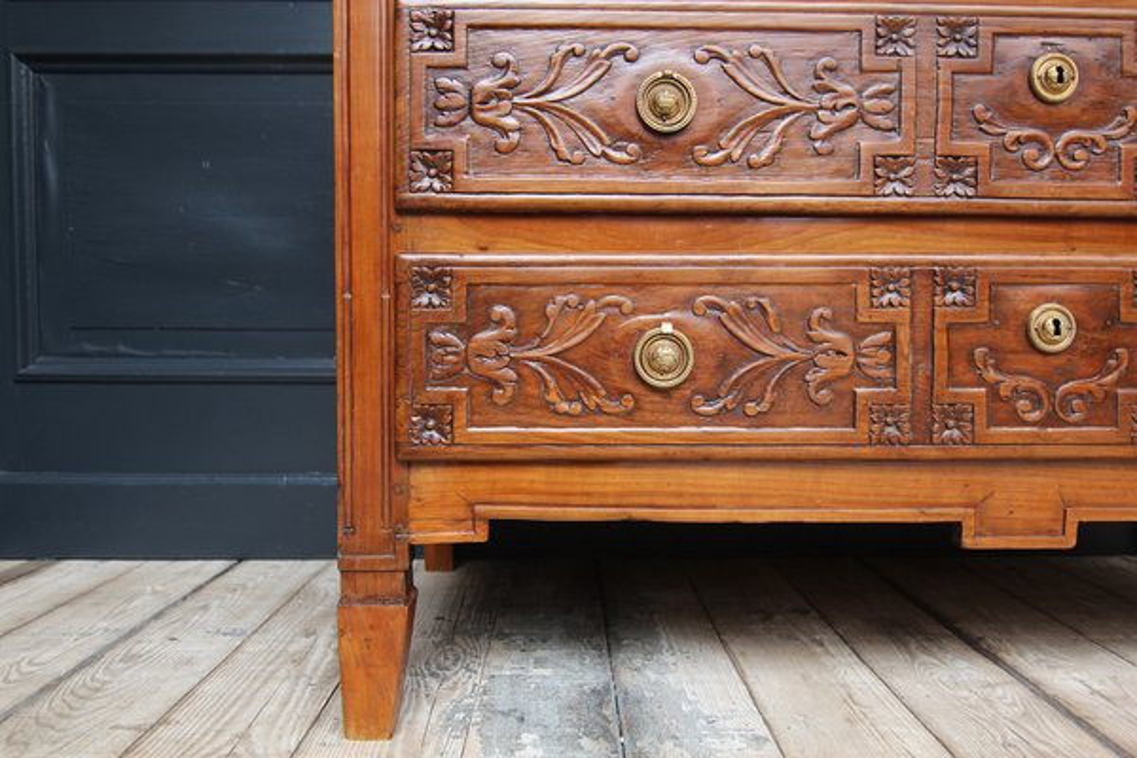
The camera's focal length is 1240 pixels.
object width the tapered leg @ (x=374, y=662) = 58mm
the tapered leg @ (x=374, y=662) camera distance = 1071mm
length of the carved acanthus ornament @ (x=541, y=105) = 182mm
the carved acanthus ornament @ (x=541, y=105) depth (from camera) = 1097mm
